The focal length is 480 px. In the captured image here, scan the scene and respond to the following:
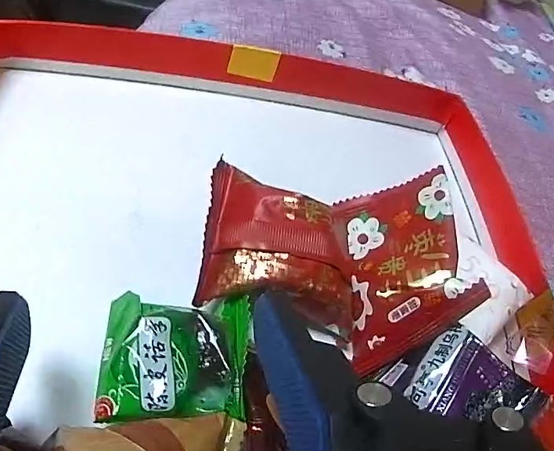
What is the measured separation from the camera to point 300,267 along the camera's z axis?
15.1 centimetres

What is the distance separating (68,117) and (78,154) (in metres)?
0.025

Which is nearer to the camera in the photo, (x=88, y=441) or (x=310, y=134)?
(x=88, y=441)

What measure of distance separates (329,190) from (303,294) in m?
0.078

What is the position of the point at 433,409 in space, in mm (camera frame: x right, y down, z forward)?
(52, 57, 139)

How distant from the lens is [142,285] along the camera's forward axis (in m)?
0.163

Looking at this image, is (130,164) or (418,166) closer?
(130,164)

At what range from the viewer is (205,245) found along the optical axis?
152mm

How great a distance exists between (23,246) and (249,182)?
84 mm

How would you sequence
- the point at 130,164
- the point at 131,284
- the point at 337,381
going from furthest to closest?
1. the point at 130,164
2. the point at 131,284
3. the point at 337,381

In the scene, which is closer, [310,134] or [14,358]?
[14,358]

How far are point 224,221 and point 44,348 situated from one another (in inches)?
2.79

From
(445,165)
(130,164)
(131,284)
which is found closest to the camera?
(131,284)

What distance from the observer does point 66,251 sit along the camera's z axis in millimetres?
160

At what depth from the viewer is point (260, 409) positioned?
12.6 centimetres

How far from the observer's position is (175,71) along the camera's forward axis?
22.6cm

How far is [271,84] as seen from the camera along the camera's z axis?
239 mm

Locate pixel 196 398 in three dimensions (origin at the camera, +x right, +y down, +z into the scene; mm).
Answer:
(-19, 46, 122)

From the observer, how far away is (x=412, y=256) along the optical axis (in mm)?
166

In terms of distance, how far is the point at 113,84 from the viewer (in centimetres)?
21.9

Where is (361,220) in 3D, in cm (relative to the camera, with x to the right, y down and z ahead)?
(3.1, -0.1, 17.5)

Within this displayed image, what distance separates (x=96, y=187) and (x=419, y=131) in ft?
0.595

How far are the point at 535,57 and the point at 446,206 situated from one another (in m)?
0.325
